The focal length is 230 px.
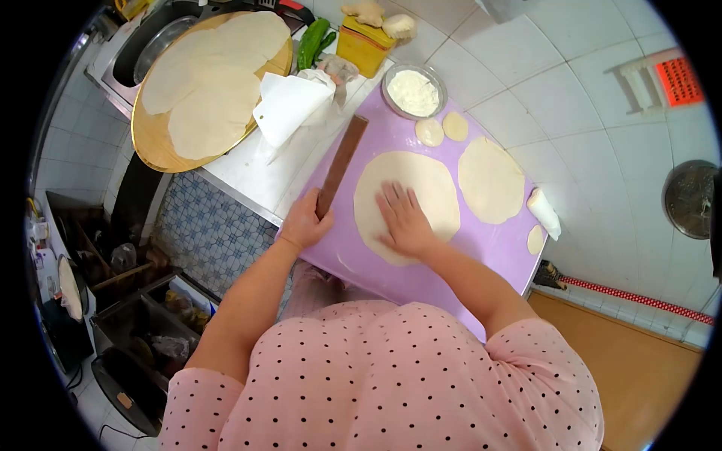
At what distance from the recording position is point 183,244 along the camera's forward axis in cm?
101.3

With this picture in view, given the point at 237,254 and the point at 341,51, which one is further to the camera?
the point at 237,254

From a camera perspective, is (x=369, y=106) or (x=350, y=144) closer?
(x=350, y=144)

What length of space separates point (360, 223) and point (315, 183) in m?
0.118

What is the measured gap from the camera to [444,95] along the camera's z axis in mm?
440

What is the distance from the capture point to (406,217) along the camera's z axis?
470 mm

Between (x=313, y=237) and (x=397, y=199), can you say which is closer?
(x=313, y=237)

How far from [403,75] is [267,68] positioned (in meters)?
0.299

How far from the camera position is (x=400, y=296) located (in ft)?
1.664

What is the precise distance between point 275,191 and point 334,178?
0.146 metres

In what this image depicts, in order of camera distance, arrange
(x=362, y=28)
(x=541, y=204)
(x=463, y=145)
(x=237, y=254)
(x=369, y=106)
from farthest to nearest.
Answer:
(x=237, y=254), (x=541, y=204), (x=463, y=145), (x=369, y=106), (x=362, y=28)

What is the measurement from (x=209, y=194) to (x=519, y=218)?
56.50 inches

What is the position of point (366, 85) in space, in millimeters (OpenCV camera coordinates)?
(-23, -312, 450)

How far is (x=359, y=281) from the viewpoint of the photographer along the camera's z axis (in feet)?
1.581

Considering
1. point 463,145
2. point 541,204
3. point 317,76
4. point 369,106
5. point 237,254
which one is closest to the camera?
point 317,76

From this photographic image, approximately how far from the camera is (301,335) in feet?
0.690

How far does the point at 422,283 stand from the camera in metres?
0.512

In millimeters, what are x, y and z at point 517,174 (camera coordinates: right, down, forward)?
(404, -147, 570)

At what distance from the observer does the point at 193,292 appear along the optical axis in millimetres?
937

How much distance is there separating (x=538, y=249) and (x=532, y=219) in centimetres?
11.8

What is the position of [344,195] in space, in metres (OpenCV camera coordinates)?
(-0.066, -0.060, 0.456)

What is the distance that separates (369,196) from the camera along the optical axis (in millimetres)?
466

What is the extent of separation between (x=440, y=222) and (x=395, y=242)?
5.06 inches
